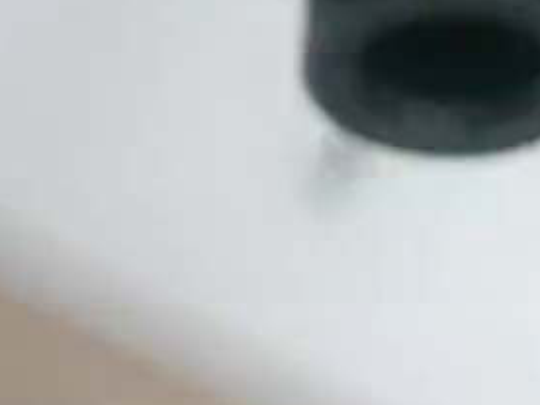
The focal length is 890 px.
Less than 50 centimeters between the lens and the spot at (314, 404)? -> yes
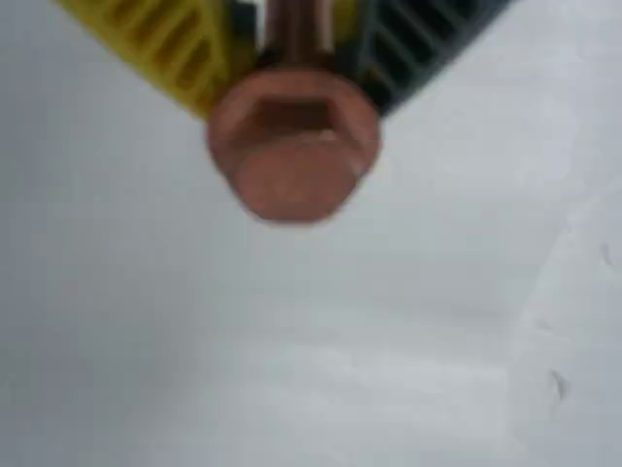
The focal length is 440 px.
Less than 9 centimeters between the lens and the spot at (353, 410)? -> no
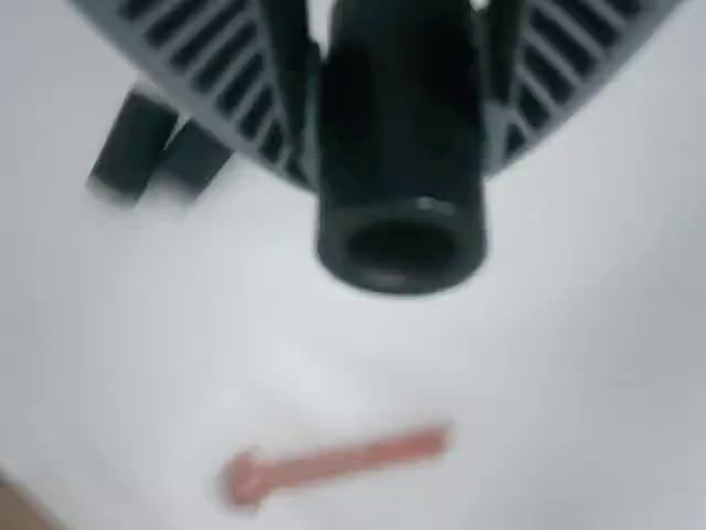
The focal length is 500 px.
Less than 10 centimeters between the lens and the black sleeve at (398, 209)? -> yes
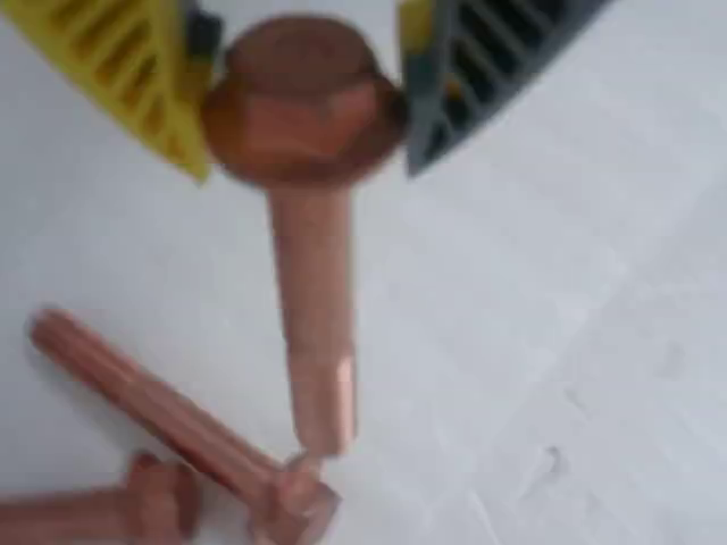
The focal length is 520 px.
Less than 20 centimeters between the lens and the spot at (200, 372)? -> no
